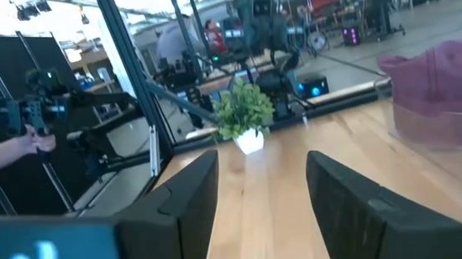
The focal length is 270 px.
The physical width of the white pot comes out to 2.5 inches.
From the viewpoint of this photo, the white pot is 24.8 inches away.
